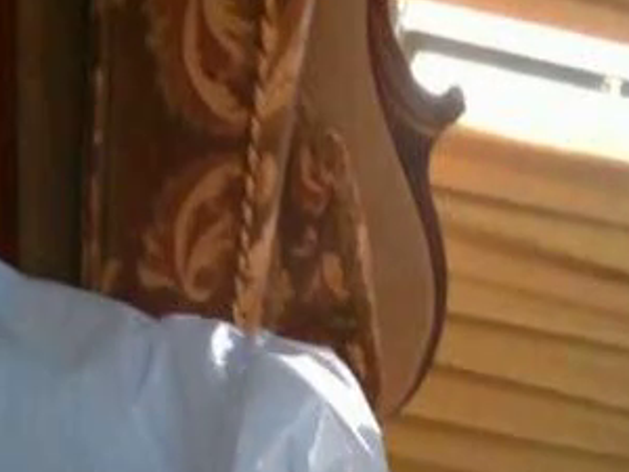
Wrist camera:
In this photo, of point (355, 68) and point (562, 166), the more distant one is point (562, 166).
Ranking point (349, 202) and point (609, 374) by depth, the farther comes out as point (609, 374).
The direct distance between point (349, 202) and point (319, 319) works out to 21 cm.
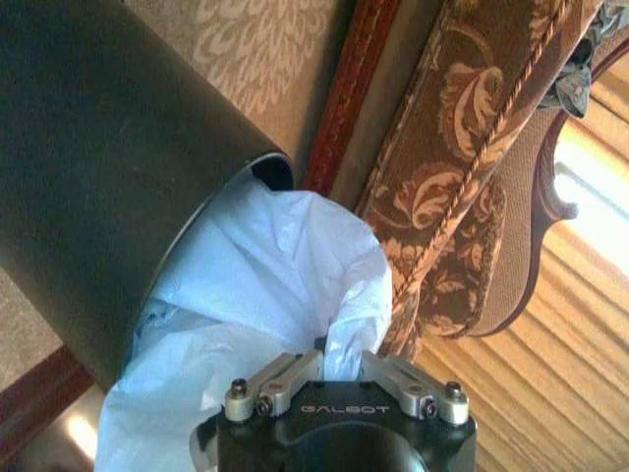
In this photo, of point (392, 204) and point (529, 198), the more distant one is point (529, 198).
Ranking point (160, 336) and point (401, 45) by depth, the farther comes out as point (401, 45).
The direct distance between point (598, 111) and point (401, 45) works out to 163 cm.
